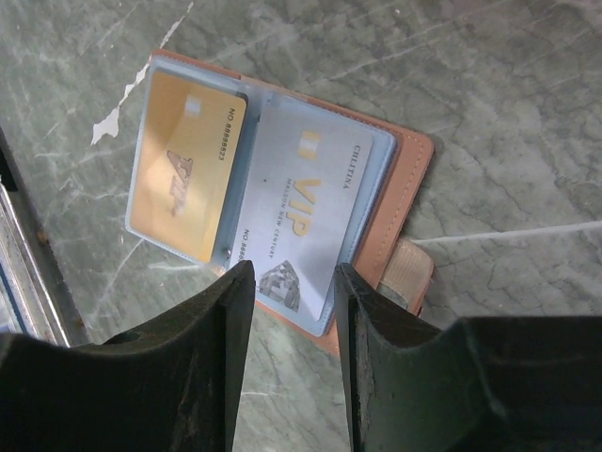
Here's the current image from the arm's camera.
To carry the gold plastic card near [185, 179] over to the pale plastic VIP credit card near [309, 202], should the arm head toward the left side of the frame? no
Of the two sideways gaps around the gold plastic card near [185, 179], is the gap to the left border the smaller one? yes
